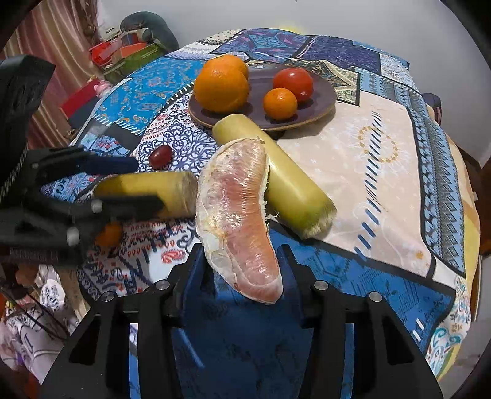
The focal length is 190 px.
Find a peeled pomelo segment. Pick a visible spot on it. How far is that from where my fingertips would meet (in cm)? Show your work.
Where the fingertips would meet: at (241, 255), depth: about 12.9 cm
Peeled pomelo segment: at (230, 212), depth: about 11.1 cm
Forward = object depth - fingertip depth = 11.1 - 12.9 = -1.8 cm
Right of the fingertips: about -0.6 cm
Down from the fingertips: about -3.1 cm
Total distance = sqrt(forward^2 + right^2 + down^2) = sqrt((-1.8)^2 + (-0.6)^2 + (-3.1)^2) = 3.6 cm
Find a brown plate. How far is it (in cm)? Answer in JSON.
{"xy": [321, 103], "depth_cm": 18.9}
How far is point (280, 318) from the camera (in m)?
0.10
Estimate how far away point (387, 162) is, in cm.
15.5
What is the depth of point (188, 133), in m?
0.21
